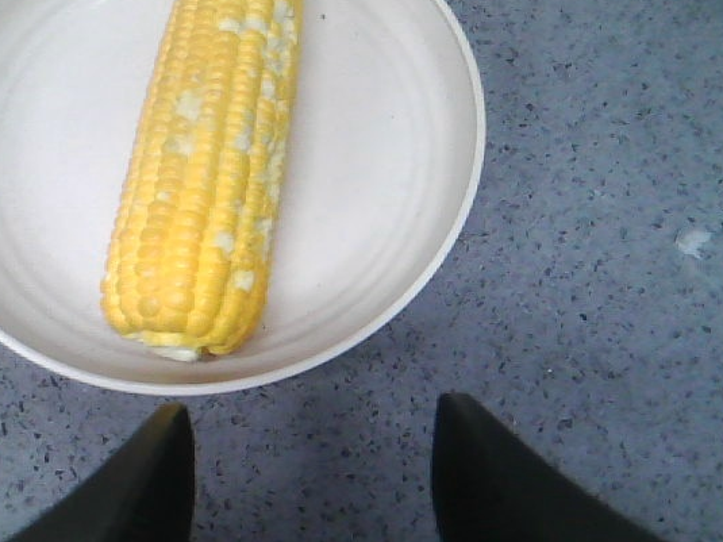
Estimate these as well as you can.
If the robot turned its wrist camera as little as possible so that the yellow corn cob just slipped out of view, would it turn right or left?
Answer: right
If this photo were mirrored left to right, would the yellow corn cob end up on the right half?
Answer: yes
